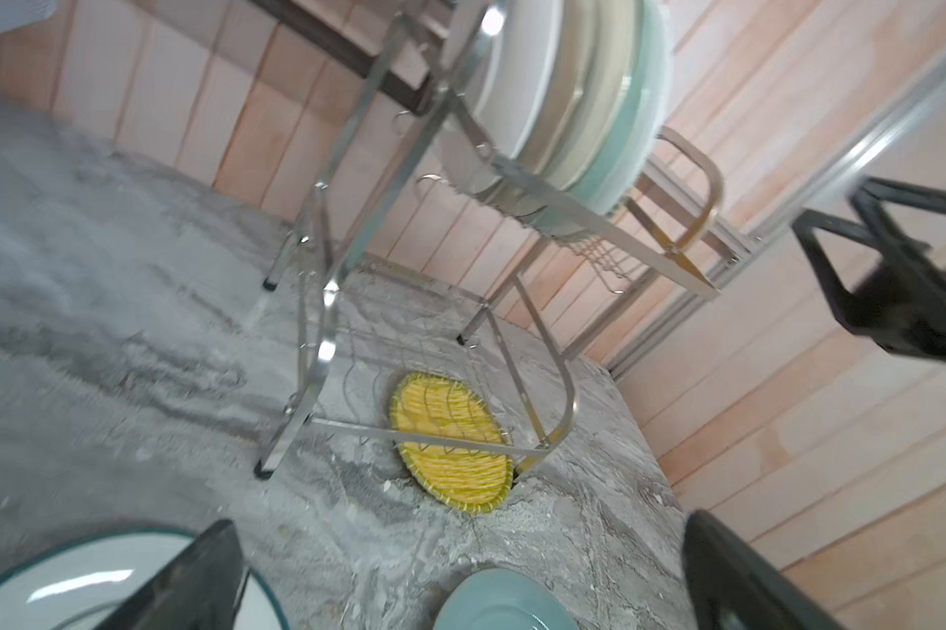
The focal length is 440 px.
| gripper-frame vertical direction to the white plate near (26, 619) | down |
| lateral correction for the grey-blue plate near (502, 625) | right |
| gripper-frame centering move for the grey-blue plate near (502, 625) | right 4 cm; down 37 cm |
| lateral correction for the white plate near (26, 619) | left |
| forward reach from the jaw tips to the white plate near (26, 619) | 8 cm |
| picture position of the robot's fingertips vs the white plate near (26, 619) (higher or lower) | higher |
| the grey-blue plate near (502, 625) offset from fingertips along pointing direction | 18 cm |
